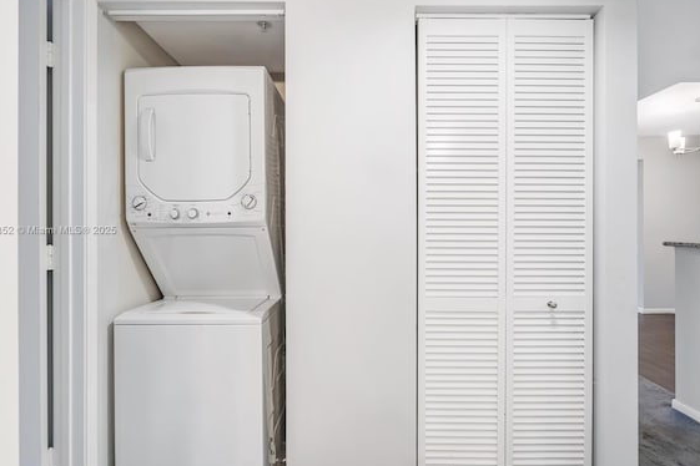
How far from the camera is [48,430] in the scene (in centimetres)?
204

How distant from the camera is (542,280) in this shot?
2.22m

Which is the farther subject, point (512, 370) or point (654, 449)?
point (654, 449)

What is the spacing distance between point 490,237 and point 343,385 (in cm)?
98

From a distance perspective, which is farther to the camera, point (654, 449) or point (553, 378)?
point (654, 449)

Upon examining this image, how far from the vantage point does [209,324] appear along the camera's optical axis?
7.00 ft

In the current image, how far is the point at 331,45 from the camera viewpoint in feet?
7.10

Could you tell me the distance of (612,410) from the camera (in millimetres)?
2162

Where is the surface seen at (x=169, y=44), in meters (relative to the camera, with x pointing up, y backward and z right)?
(1.10, -2.75, -1.05)

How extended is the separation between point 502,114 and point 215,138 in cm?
136

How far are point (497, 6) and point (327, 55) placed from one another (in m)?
0.81

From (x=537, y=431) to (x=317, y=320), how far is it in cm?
116

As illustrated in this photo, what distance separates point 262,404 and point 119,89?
167 cm

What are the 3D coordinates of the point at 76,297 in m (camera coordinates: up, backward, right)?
(-0.28, -2.05, -1.18)

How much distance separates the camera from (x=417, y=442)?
7.28 ft

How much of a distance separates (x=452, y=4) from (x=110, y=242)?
6.35ft

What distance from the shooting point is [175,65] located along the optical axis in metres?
3.08

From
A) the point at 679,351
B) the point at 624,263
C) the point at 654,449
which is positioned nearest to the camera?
the point at 624,263

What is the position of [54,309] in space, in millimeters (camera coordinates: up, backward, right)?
(-329, -2039, -1268)

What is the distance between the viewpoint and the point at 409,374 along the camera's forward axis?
2187mm

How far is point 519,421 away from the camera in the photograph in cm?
221

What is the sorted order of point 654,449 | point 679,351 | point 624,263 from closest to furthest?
point 624,263, point 654,449, point 679,351

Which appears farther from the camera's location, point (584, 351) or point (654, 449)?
point (654, 449)
